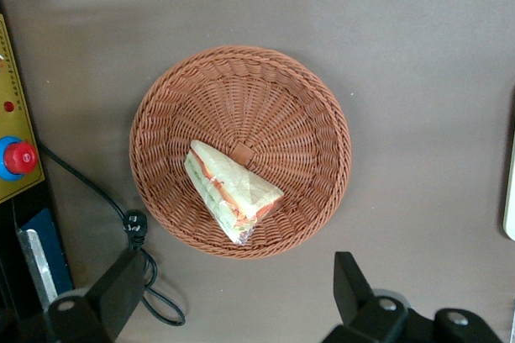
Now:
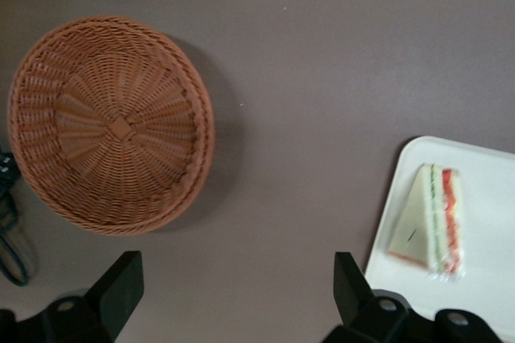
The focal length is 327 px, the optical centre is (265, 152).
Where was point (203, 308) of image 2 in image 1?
hidden
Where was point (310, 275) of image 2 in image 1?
[451, 231]
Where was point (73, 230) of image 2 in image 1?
[214, 262]
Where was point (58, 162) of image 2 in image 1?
[186, 205]
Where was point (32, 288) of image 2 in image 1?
[189, 324]
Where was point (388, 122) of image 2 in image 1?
[501, 66]
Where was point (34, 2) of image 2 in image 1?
[113, 58]
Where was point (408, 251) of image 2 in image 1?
out of view
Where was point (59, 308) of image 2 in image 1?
on the gripper
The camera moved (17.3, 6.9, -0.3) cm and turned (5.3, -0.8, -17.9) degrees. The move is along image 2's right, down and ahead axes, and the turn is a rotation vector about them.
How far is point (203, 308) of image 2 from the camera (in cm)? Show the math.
Match in image 1: hidden, so can't triangulate
Depth ~ 51.9 cm
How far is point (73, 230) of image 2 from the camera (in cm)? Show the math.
Match in image 1: (214, 262)
Lens distortion: small
Corrected for the turn = (214, 262) rotated by (-5.3, 0.8, 17.9) degrees = (180, 275)
Parallax in x = 180 - 73 = 107 px
Pixels from centre = 180 - 265 = -85 px
Depth = (focal length * move right - pixels from centre * move ahead) / parallax = (327 * 17.3 - (-85) * (-0.3)) / 107 = (5657.1 - 25.5) / 107 = 5631.6 / 107 = 52.6 cm
